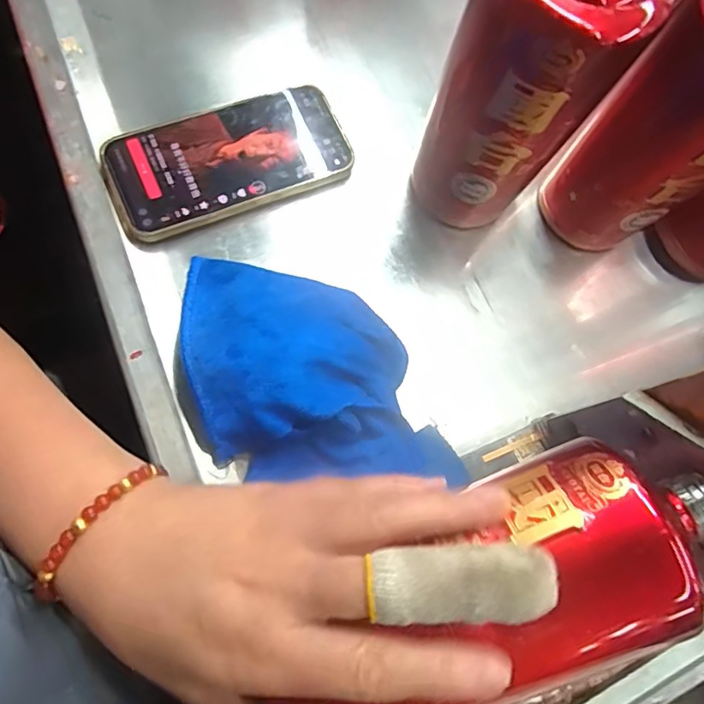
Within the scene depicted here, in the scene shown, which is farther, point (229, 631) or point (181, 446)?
point (181, 446)

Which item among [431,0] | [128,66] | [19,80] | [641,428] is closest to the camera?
[641,428]

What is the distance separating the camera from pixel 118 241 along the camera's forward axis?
1.116 feet

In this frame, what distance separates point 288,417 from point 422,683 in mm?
143

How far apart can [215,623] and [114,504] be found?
0.216 feet

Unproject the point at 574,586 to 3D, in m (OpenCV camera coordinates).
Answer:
(0.087, 0.092, 0.205)

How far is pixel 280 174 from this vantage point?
1.165ft

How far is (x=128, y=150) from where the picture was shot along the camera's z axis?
0.345 meters

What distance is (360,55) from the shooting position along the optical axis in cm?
41.3

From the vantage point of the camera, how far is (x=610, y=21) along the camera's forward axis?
8.56 inches

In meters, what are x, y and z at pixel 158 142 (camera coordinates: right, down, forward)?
(-0.129, -0.140, 0.350)

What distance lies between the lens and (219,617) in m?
0.188

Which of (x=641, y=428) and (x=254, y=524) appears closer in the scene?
(x=254, y=524)

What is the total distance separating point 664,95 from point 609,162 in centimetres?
4.6

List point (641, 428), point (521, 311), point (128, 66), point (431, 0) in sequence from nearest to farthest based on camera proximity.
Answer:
1. point (641, 428)
2. point (128, 66)
3. point (431, 0)
4. point (521, 311)

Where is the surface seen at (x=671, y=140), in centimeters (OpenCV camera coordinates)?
(16.9, -11.2, 27.8)

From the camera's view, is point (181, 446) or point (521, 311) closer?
point (181, 446)

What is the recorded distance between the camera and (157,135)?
0.350 m

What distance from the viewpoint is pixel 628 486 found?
0.198m

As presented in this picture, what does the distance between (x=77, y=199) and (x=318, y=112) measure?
17.3 cm

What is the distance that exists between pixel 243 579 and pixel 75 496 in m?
0.079

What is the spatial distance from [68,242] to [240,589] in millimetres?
715

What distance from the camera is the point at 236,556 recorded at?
0.199m
